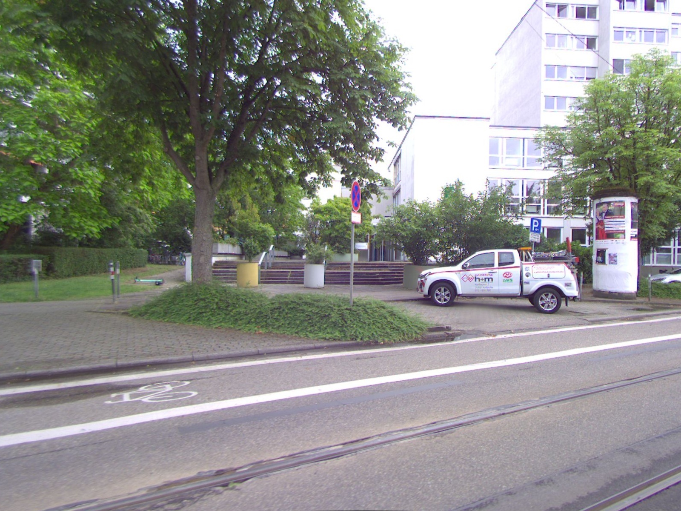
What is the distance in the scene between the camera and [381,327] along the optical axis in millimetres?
8287

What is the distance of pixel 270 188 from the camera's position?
13133 millimetres

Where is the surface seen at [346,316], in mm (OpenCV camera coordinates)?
(123, 1141, 8198)

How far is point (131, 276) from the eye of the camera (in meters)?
19.9

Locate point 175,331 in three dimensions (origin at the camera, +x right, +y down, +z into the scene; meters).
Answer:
(-3.07, 1.35, 8.01)

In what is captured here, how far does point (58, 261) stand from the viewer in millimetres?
18631

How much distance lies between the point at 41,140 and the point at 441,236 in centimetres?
1519

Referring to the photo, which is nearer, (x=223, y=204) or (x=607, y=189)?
(x=607, y=189)

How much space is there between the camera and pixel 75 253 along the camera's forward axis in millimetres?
19728

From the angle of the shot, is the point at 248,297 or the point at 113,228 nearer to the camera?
the point at 248,297

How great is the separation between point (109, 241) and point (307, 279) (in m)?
12.5

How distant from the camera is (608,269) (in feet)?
52.2

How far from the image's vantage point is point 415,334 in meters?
8.45

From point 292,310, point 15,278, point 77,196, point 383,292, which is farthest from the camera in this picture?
point 77,196

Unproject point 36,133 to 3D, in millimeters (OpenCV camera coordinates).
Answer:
(-10464, -4064, 15173)

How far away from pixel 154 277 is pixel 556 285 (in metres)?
15.9

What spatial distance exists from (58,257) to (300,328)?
15285 millimetres

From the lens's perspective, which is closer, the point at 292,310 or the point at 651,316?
the point at 292,310

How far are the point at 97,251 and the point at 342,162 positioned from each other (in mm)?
16012

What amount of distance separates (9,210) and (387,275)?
15.5 m

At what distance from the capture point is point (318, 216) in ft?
83.1

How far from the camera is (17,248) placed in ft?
63.3

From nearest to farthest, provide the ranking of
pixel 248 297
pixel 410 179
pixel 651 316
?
pixel 248 297 < pixel 651 316 < pixel 410 179
